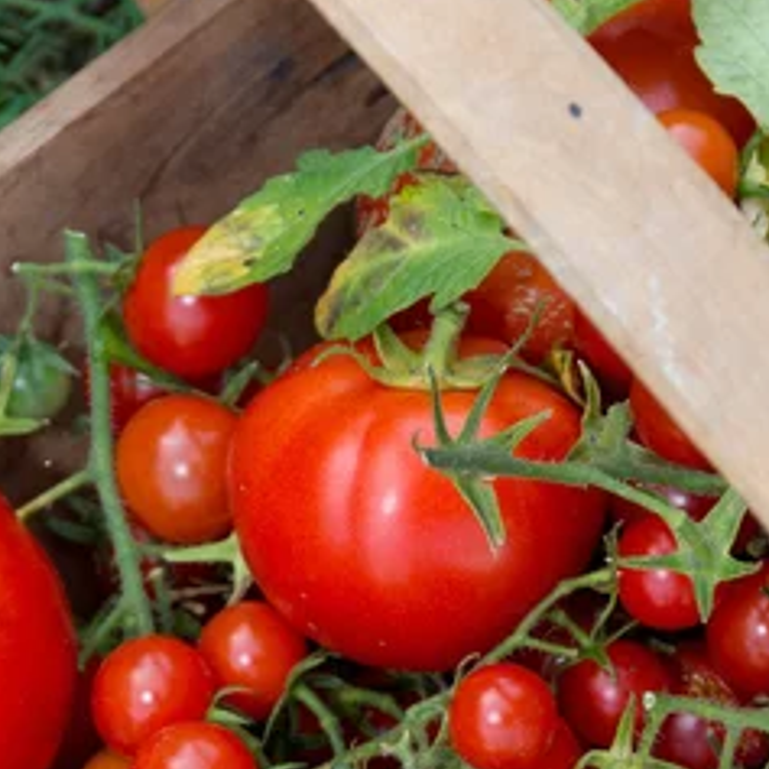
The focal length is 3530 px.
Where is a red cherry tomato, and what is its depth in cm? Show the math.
Position in the image: (189, 316)
Edge pixels: (137, 270), (238, 361)
Span in pixels = √((238 - 137)² + (361 - 270)²) = 136 px
Actual span ≈ 2.8 cm
Distance from the camera = focal length × actual span / span in pixels = 3530 × 2.8 / 136 = 72.7 cm
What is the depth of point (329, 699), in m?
0.74
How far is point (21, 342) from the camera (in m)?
0.74
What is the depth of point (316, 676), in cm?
73.4
